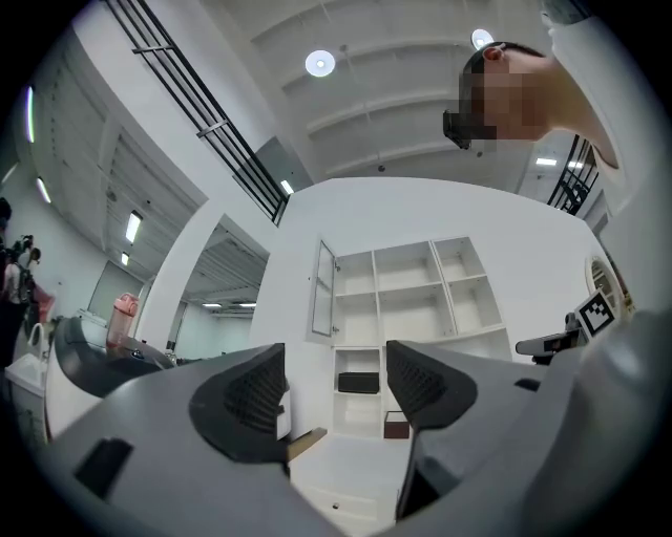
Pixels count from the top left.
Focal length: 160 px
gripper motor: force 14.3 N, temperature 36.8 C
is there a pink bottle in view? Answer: Yes, on the left.
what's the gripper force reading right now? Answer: The gripper force is 14.3 N.
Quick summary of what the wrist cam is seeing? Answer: A fisheye view past dark gripper jaws of a white shelving unit against a white wall, with a person wearing a head-mounted device at the upper right and a pink bottle on the left.
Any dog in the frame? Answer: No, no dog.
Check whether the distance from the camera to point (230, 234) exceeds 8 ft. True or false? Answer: False
